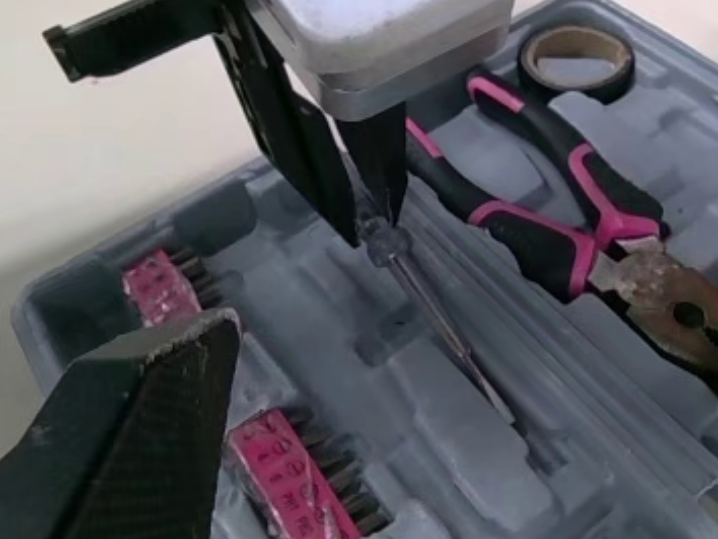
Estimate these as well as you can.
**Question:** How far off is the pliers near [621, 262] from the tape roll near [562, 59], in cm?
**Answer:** about 10.6 centimeters

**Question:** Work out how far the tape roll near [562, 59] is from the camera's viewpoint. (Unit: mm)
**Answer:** about 309 millimeters

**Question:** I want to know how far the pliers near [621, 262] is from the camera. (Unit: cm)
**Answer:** about 24.1 centimeters

